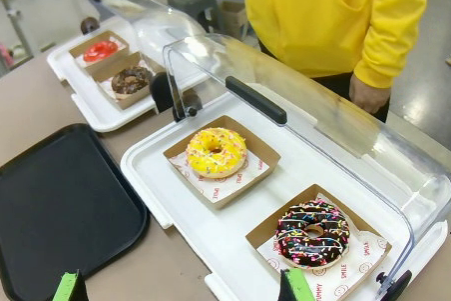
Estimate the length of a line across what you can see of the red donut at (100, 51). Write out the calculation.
Real size ≈ 10.3 cm
Edges: (82, 57), (117, 43)
Size in the image = √((117 - 82)² + (57 - 43)²) = 38 px
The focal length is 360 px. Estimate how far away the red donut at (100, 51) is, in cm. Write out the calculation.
Distance from the camera = focal length × real size / size in the image = 360 × 10.3 / 38 = 97.6 cm
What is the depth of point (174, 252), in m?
0.53
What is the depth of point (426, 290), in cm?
39.1
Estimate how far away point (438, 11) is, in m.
2.16
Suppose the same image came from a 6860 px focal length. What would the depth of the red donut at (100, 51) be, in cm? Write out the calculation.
Distance from the camera = focal length × real size / size in the image = 6860 × 10.3 / 38 = 1859.4 cm
